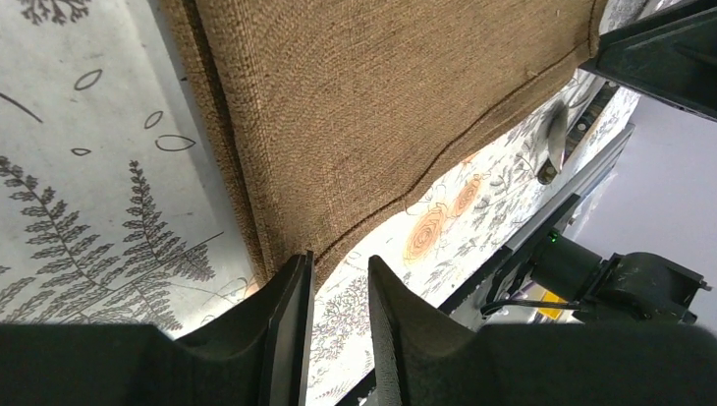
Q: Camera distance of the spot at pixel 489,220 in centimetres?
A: ~32.6 centimeters.
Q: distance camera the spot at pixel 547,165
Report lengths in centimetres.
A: ~36.2 centimeters.
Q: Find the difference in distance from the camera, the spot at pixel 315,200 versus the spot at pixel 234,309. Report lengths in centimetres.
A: ~5.2 centimeters.
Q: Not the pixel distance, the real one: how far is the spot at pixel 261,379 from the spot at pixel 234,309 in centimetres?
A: ~3.0 centimeters.
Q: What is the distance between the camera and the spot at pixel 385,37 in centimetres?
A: ~13.1 centimeters.
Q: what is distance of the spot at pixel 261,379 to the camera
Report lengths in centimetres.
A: ~6.5 centimeters.
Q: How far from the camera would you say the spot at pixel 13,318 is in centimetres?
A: ~8.9 centimeters.
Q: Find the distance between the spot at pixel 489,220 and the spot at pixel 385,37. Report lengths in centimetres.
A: ~22.6 centimeters.
